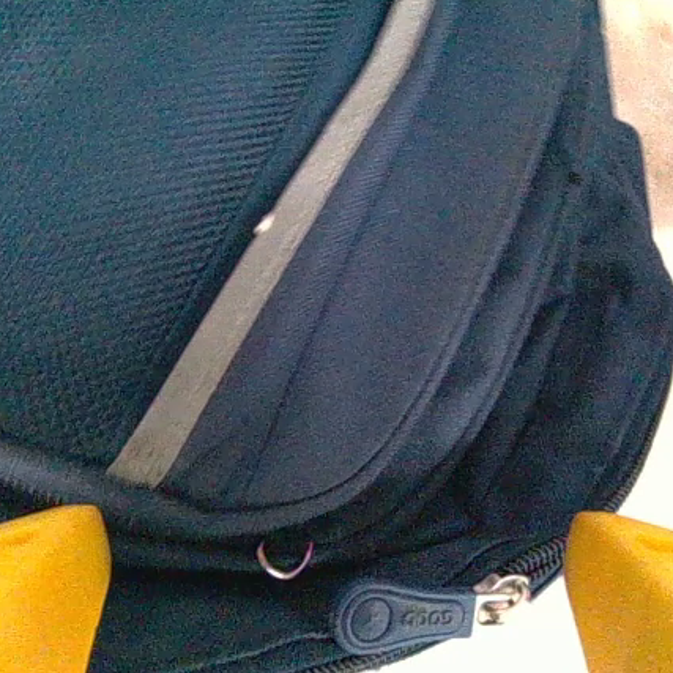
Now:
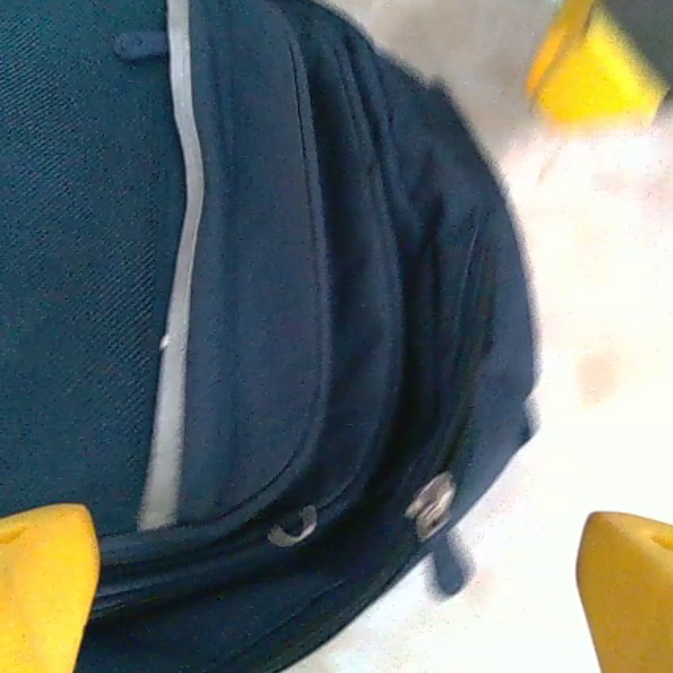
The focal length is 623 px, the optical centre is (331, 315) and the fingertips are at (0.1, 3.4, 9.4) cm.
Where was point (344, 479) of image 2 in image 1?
[357, 523]
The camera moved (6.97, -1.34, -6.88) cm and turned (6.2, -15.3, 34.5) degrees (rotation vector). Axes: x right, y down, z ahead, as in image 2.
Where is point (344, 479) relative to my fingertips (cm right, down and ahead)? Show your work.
Same point in image 1: (357, 523)
Lens distortion: small
Without the rotation = (357, 523) rotated by (-6.2, 15.3, -34.5) degrees = (676, 506)
Shift in x = 676 - 344 = 332 px
Pixels from centre = 676 - 331 = 345 px
Depth = (focal length * move right - pixels from centre * move ahead) / shift = (623 * 6.97 - 345 * (-6.88)) / 332 = (4342.31 - (-2373.6)) / 332 = 6715.91 / 332 = 20.2 cm
Right of the camera = (x - centre x) * depth / focal length = (344 - 331) * 20.2 / 623 = 0.4 cm
Down from the camera = (y - centre y) * depth / focal length = (479 - 315) * 20.2 / 623 = 5.3 cm
From the fingertips = (right, down, depth) - fingertips = (0.4, 5.3, 20.2) - (0.1, 3.4, 9.4) = (0.3, 1.9, 10.8) cm
Between the fingers? no
